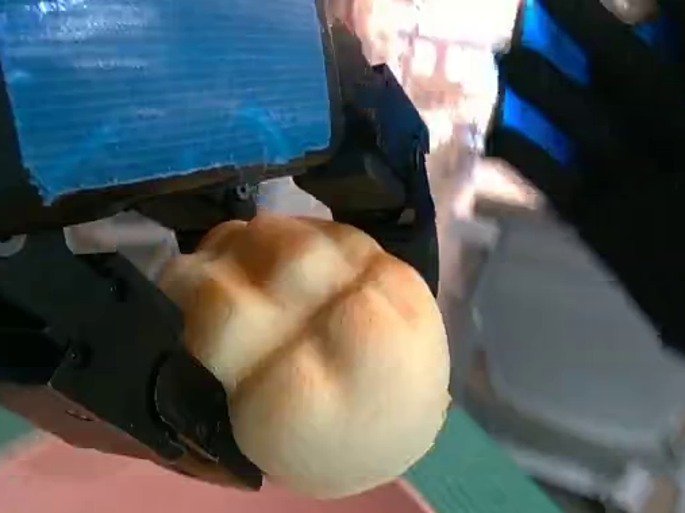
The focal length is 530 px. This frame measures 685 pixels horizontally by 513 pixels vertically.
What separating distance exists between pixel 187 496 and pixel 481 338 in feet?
3.04

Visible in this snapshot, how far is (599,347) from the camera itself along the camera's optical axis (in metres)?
1.02

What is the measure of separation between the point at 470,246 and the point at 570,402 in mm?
373

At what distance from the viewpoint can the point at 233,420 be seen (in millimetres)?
106

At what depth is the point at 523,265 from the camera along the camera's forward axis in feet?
3.38

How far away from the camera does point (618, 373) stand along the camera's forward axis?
101.9 centimetres

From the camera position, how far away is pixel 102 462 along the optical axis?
0.781 ft

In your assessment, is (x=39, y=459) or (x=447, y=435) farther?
(x=447, y=435)

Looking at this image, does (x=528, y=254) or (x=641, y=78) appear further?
(x=528, y=254)

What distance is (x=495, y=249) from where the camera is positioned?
1036 millimetres

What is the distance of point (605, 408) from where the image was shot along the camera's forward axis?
41.35 inches

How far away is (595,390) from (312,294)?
109.3 centimetres

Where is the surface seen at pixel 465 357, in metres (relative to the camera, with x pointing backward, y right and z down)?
(-1.135, 0.260, 0.213)

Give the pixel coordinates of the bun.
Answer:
[312,348]

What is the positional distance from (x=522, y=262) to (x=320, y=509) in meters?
0.86

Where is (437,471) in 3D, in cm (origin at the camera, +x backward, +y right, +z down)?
(-41.9, 7.4, 16.8)

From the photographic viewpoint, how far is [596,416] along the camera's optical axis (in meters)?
1.06

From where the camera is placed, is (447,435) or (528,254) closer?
(447,435)
